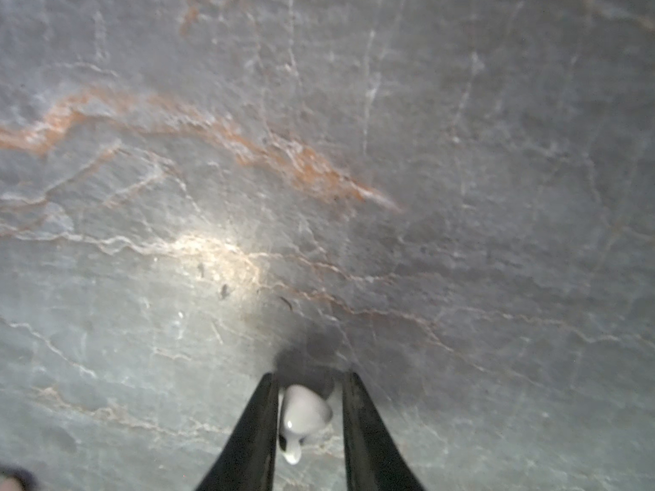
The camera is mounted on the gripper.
depth at the white earbud near (305, 413): 8.8 centimeters
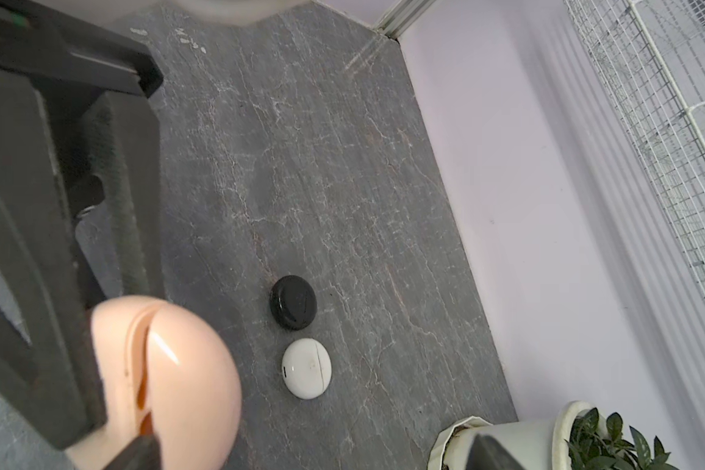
depth at the pale pink charging case near (166, 362): 9.3 centimeters
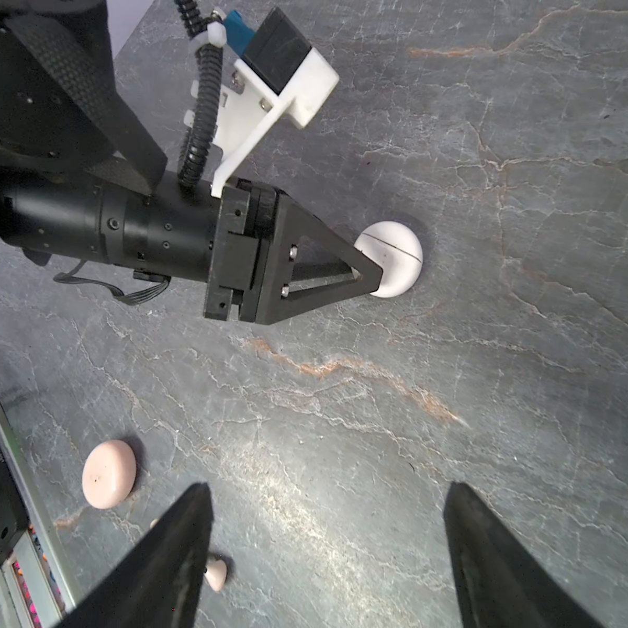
depth at the pink puck near (110, 467): 28.8 centimeters
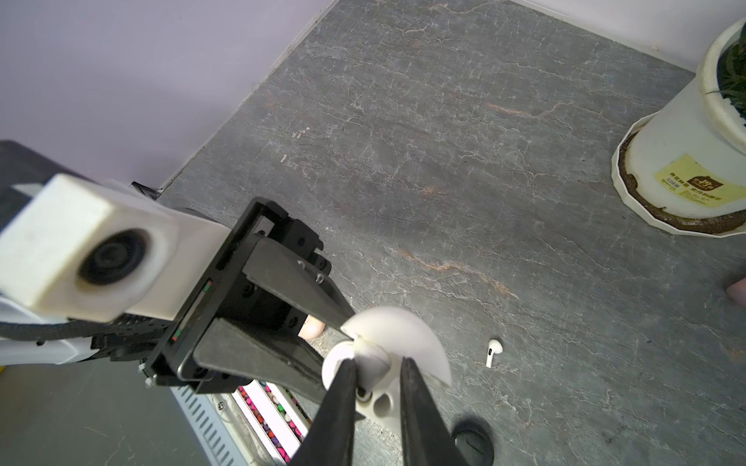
depth at the white earbud near (493, 346): 32.7 centimeters
